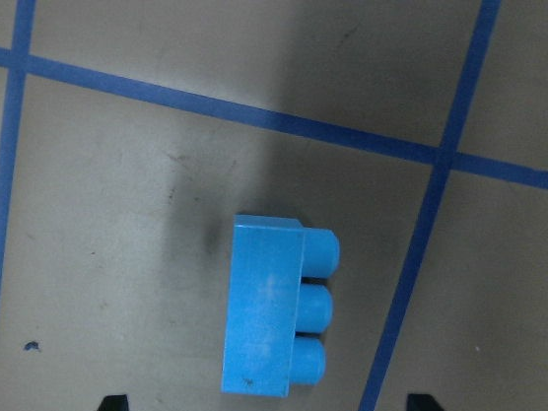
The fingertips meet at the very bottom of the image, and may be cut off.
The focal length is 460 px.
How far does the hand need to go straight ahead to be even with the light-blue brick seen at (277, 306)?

8.2 centimeters.

